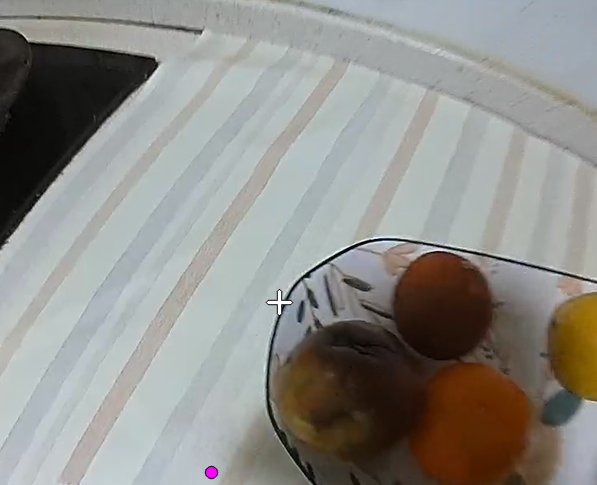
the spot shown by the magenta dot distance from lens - 23.8cm
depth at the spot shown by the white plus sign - 29.5cm
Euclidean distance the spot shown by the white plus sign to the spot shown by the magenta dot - 10.7cm
